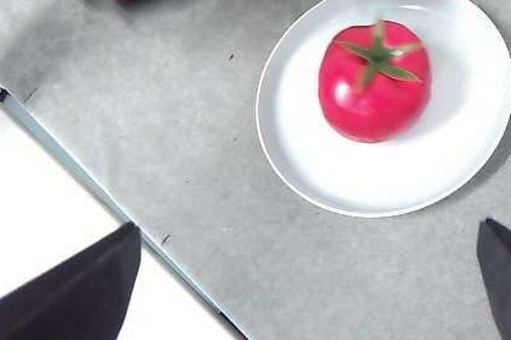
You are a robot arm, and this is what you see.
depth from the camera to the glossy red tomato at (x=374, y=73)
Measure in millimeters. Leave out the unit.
350
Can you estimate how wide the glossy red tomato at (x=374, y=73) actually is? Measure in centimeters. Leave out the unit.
7.3
